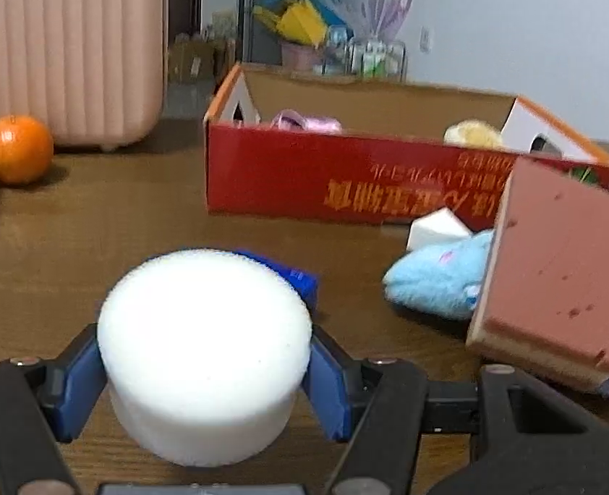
The surface at (x=147, y=179) has a depth from the camera of 43.9 centimeters.
Measured in 3D, the distance from the surface at (x=465, y=281) to the surface at (x=147, y=179) is 28.3 centimeters.
The distance from the camera to the surface at (x=129, y=388) is 11.3 centimeters.
From the viewpoint of this photo, the surface at (x=519, y=218) is 24.1 centimeters away.
